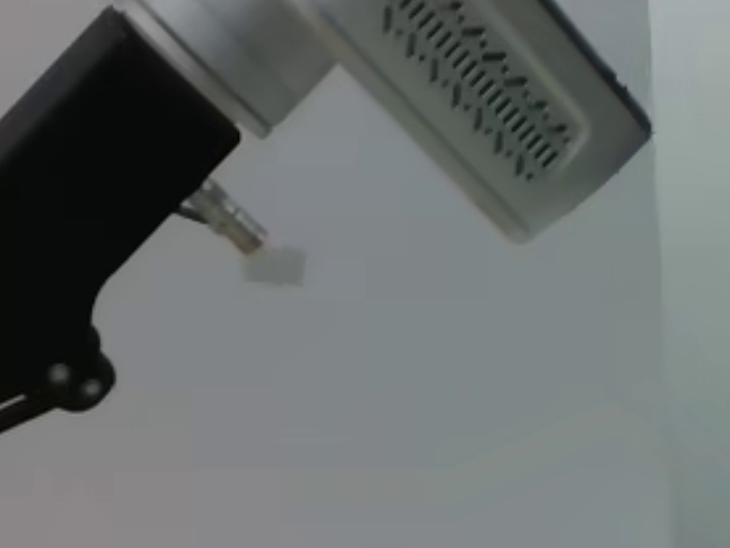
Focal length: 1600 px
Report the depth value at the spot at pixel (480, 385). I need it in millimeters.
Around 845 millimeters.
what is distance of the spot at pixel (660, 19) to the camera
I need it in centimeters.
Around 252.5 centimeters.
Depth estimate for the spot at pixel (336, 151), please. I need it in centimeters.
Around 85.6 centimeters.
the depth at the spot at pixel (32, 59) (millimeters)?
Around 884 millimeters.
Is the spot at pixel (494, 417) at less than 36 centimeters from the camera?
No.
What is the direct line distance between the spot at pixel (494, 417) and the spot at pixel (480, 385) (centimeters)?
Around 1.8 centimeters.
